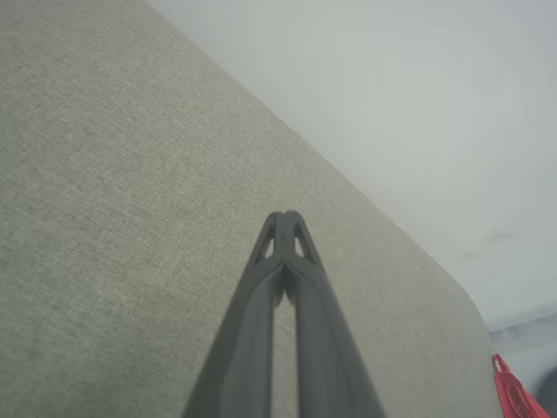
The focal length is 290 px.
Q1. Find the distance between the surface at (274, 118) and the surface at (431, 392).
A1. 39.6 centimetres

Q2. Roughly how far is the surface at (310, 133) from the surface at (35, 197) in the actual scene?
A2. 53.9 centimetres

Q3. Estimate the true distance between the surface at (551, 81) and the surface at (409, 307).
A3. 52.1 centimetres

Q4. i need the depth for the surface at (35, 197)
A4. 15.7 centimetres

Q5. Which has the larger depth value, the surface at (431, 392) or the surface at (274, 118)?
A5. the surface at (274, 118)

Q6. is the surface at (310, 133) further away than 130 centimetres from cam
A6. no

